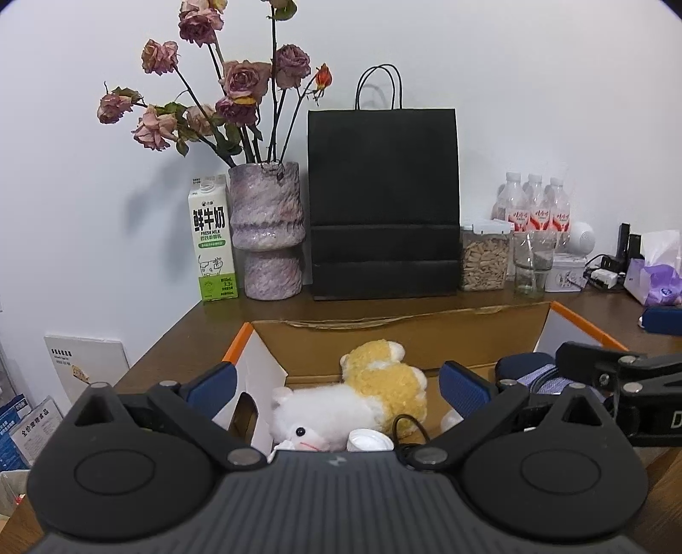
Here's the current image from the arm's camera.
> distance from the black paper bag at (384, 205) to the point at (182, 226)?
0.441 m
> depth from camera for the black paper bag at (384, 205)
0.509 m
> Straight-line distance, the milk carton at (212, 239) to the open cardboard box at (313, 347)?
0.348 m
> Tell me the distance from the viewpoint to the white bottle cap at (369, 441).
0.185 m
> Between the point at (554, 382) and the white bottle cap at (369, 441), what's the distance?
0.164 m
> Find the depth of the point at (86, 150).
0.578 m
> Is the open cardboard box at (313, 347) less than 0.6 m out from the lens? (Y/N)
Y
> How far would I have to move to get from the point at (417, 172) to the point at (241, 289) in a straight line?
0.399 m
